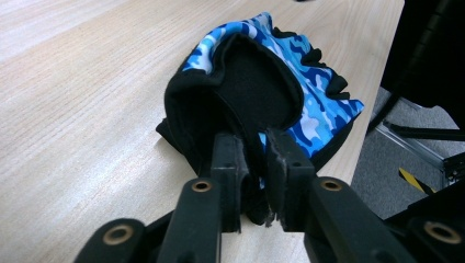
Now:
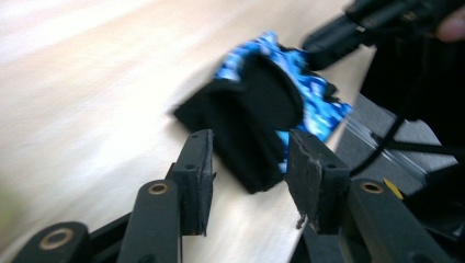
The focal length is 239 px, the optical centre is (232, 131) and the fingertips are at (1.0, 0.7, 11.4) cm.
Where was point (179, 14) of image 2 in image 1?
[168, 9]
